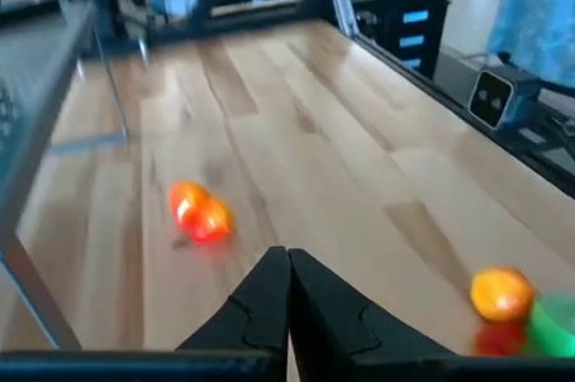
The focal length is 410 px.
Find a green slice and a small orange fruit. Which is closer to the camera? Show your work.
Green slice: pixel (571, 332), depth: about 19.1 cm
Small orange fruit: pixel (502, 292), depth: about 22.2 cm
Depths: 19.1 < 22.2
Answer: green slice
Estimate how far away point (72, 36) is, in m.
0.287
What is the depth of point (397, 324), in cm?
6.6
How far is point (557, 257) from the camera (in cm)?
26.9
